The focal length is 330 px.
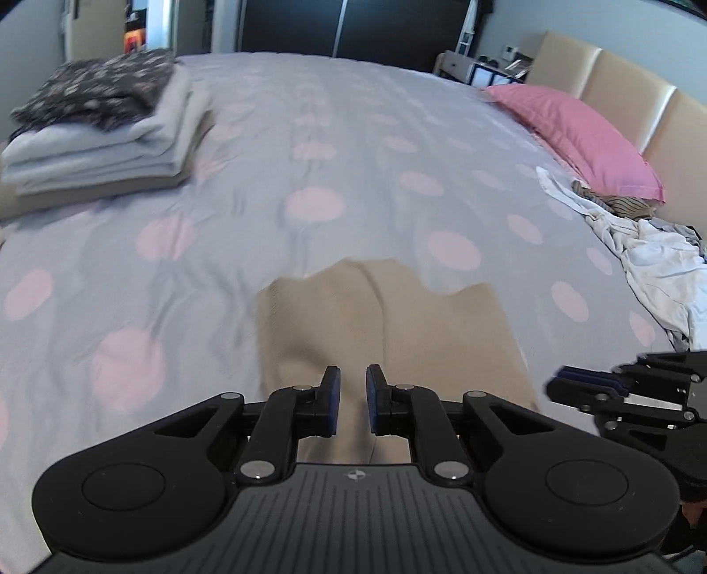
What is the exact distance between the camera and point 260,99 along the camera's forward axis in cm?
63.8

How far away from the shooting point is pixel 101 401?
18.7 cm

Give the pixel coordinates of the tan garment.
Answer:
(389, 336)

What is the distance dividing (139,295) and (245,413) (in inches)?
9.17

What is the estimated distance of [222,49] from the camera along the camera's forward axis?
166.6 centimetres

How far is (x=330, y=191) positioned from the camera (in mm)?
411

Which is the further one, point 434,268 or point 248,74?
point 248,74

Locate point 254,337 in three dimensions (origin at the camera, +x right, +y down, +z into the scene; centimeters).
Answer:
(-8.1, 3.4, 25.3)

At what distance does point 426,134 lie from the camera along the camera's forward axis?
2.137 ft

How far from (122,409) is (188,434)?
0.580 ft

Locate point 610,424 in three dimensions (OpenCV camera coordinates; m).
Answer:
(0.145, 0.074, 0.136)

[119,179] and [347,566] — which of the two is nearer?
[347,566]

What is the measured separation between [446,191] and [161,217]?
1.318 ft

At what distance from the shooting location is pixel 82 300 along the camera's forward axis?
0.234 meters

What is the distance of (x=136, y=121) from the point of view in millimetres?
268

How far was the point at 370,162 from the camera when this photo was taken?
0.490 meters

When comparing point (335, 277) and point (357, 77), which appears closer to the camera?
point (335, 277)

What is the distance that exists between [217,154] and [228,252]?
0.226m
